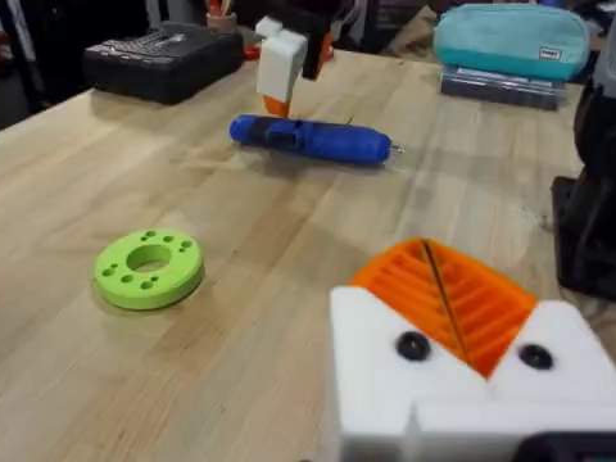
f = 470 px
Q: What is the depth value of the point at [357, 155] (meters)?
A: 0.561 meters.
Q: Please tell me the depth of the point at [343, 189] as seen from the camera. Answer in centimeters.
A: 53.6 centimeters.
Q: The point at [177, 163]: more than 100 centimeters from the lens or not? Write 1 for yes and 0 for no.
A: 0
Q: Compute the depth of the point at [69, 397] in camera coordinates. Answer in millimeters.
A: 315 millimeters.
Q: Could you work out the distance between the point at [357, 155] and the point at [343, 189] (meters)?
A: 0.052 meters.
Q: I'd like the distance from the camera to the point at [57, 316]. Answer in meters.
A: 0.373 meters.
